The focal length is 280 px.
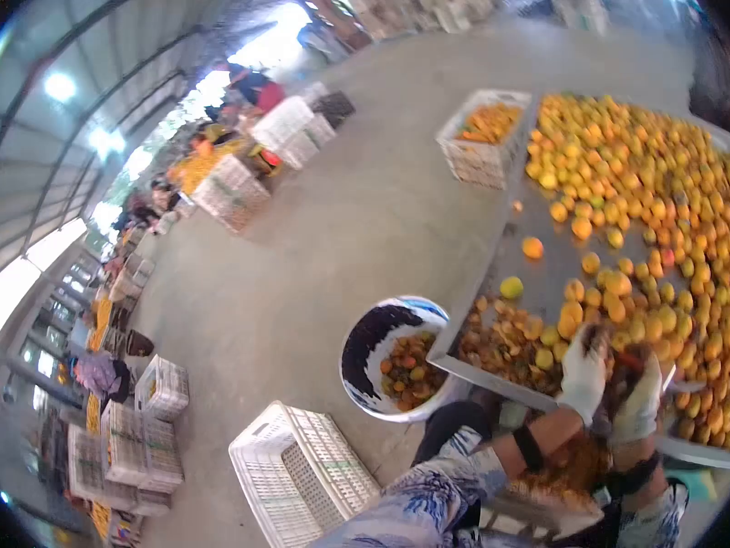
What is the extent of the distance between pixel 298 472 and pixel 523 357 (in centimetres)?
104.4

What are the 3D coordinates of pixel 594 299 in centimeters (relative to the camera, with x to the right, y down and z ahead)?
(41.3, 4.9, 37.7)

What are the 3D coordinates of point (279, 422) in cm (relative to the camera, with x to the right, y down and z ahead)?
(-31.9, 55.6, 91.2)

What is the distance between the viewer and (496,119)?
3.631 feet

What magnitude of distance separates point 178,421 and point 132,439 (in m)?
0.418

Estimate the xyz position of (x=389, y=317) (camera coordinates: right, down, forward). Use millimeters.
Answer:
(69, 122, 789)

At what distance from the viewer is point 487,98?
4.137 feet

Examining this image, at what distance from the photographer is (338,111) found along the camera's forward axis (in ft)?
8.007

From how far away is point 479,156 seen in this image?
1.052 metres

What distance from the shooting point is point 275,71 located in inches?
301.26

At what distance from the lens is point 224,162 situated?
2103 millimetres

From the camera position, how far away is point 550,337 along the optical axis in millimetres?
410

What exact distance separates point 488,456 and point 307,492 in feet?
3.255

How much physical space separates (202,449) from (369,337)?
59.57 inches

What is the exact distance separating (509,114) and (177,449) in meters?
2.893

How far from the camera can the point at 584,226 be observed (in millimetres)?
472

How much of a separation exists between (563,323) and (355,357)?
0.544 metres

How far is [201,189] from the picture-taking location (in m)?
2.230
